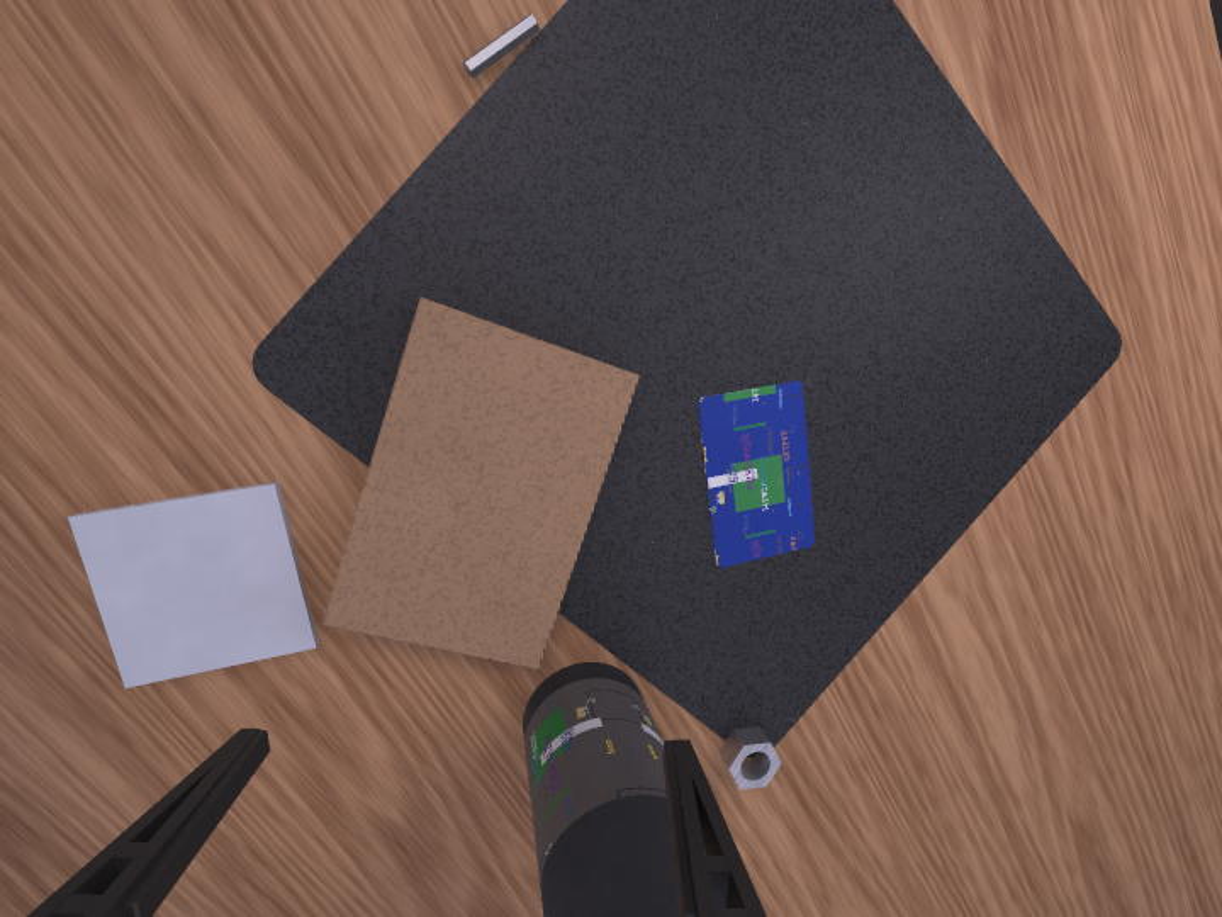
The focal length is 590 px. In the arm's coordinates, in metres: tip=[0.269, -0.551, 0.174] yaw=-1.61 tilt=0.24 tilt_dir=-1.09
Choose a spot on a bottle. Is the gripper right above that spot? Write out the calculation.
Bottle: at (598, 797)
Where the gripper would land: (473, 547)
Offset right in the picture ~ 0.042 m
Offset up in the picture ~ -0.072 m
Picture right, in the arm's axes = (cos(yaw), sin(yaw)) = (cos(-1.61), sin(-1.61)) = (-0.039, -0.999)
Picture up, in the arm's axes = (-sin(yaw), cos(yaw)) = (0.999, -0.039)
Move = offset right * picture right + offset up * picture up = 0.042 * (-0.039, -0.999) + (-0.072) * (0.999, -0.039) = (-0.074, -0.039) m
Goal = tip + move = (0.269, -0.551) + (-0.074, -0.039) = (0.195, -0.590) m
Distance to move = sqrt((-0.074)**2 + (-0.039)**2) = 0.084 m
Lined up (within 0.02 m)? 0.084 >= 0.02, so no
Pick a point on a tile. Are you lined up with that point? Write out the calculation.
Tile: at (196, 581)
Where the gripper would land: (473, 547)
Offset right in the picture ~ -0.111 m
Offset up in the picture ~ -0.018 m
Picture right, in the arm's axes = (cos(yaw), sin(yaw)) = (cos(-1.61), sin(-1.61)) = (-0.039, -0.999)
Picture up, in the arm's axes = (-sin(yaw), cos(yaw)) = (0.999, -0.039)
Move = offset right * picture right + offset up * picture up = -0.111 * (-0.039, -0.999) + (-0.018) * (0.999, -0.039) = (-0.014, 0.112) m
Goal = tip + move = (0.269, -0.551) + (-0.014, 0.112) = (0.255, -0.439) m
Distance to move = sqrt((-0.014)**2 + 0.112**2) = 0.113 m
Lined up (within 0.02 m)? 0.113 >= 0.02, so no
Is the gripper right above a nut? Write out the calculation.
Nut: at (754, 766)
Where the gripper would land: (473, 547)
Offset right in the picture ~ 0.144 m
Offset up in the picture ~ -0.136 m
Picture right, in the arm's axes = (cos(yaw), sin(yaw)) = (cos(-1.61), sin(-1.61)) = (-0.039, -0.999)
Picture up, in the arm's axes = (-sin(yaw), cos(yaw)) = (0.999, -0.039)
Move = offset right * picture right + offset up * picture up = 0.144 * (-0.039, -0.999) + (-0.136) * (0.999, -0.039) = (-0.141, -0.139) m
Goal = tip + move = (0.269, -0.551) + (-0.141, -0.139) = (0.128, -0.690) m
Distance to move = sqrt((-0.141)**2 + (-0.139)**2) = 0.198 m
Lined up (within 0.02 m)? 0.198 >= 0.02, so no
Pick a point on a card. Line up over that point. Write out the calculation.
Card: at (757, 472)
Where the gripper would land: (473, 547)
Offset right in the picture ~ 0.135 m
Offset up in the picture ~ 0.023 m
Picture right, in the arm's axes = (cos(yaw), sin(yaw)) = (cos(-1.61), sin(-1.61)) = (-0.039, -0.999)
Picture up, in the arm's axes = (-sin(yaw), cos(yaw)) = (0.999, -0.039)
Move = offset right * picture right + offset up * picture up = 0.135 * (-0.039, -0.999) + 0.023 * (0.999, -0.039) = (0.018, -0.136) m
Goal = tip + move = (0.269, -0.551) + (0.018, -0.136) = (0.287, -0.687) m
Distance to move = sqrt(0.018**2 + (-0.136)**2) = 0.137 m
Lined up to begin with (within 0.02 m)? 0.137 >= 0.02, so no
